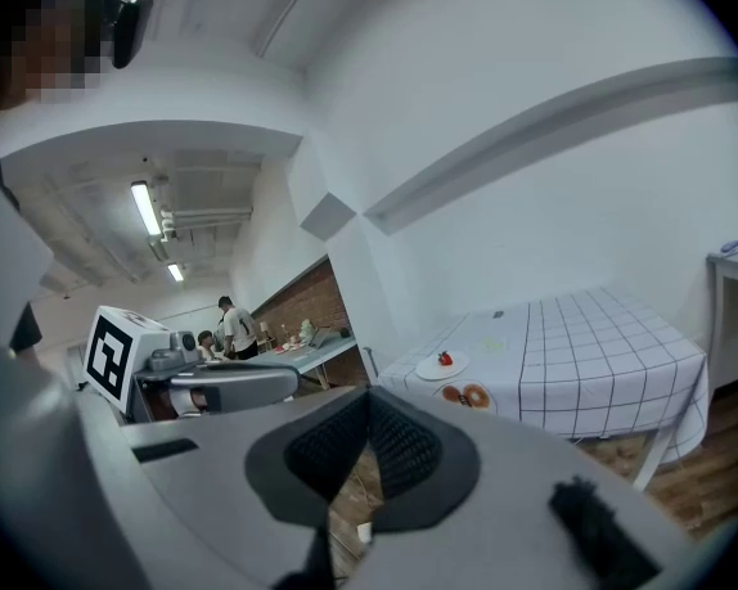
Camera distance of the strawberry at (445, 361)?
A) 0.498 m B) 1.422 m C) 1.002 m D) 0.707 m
A) 0.498 m

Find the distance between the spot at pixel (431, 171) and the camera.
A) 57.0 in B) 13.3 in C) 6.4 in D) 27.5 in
D) 27.5 in

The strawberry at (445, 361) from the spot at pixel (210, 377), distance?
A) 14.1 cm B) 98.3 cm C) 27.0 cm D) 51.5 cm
D) 51.5 cm

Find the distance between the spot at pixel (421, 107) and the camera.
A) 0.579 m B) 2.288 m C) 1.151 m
A) 0.579 m

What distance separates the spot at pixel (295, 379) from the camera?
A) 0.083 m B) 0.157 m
B) 0.157 m

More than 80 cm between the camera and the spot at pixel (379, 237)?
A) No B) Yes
B) Yes

